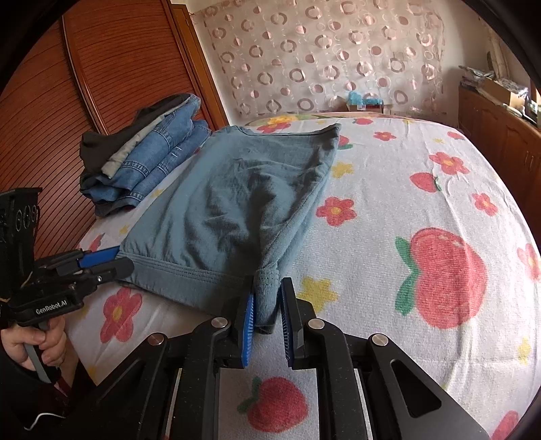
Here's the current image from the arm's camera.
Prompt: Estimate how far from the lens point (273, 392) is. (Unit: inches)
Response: around 3.5 inches

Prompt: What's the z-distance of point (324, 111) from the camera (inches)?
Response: around 65.9 inches

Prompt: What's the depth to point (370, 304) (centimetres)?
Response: around 10.8 centimetres

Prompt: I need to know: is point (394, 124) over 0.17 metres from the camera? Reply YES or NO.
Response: YES

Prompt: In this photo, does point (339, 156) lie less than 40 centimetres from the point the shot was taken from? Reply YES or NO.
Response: YES

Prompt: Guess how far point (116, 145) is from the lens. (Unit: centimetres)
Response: around 24.4 centimetres

